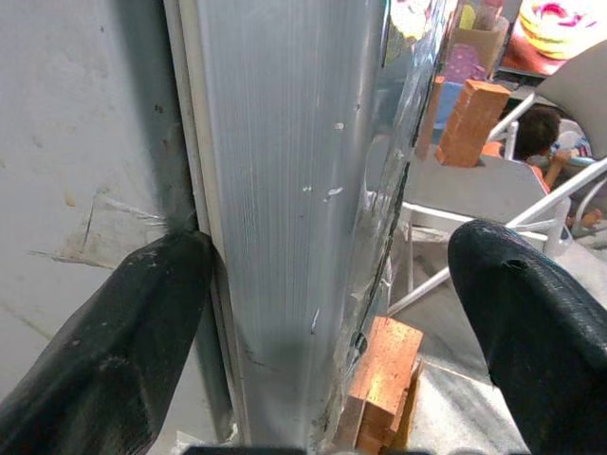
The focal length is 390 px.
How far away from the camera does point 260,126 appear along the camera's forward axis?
0.072 metres

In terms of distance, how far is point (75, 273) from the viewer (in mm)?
103

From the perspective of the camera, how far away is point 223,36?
6.4 centimetres

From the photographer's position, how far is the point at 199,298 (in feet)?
0.297

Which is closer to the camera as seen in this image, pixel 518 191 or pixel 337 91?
pixel 337 91

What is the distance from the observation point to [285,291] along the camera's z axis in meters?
0.097

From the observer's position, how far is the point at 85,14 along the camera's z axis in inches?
2.52

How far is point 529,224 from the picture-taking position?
30.81 inches

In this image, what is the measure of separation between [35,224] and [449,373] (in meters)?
1.017

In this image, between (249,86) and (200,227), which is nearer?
(249,86)

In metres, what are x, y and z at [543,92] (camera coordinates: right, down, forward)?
(0.593, -0.344, 0.972)

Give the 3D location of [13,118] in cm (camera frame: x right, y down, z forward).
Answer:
(-6.1, -2.3, 7.9)

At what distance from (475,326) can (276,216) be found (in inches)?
2.07

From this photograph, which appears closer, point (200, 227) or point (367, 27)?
point (367, 27)

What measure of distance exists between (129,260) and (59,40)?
4.3 centimetres

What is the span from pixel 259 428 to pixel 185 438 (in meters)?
0.031

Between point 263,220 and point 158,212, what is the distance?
0.079 feet

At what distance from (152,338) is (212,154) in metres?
0.037

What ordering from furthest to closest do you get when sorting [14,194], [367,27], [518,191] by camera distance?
[518,191]
[14,194]
[367,27]

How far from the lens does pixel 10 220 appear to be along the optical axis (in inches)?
3.88

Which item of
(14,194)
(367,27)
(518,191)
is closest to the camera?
(367,27)

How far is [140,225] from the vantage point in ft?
0.294

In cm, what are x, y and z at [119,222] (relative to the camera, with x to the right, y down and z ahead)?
(-4.4, -0.1, 9.0)
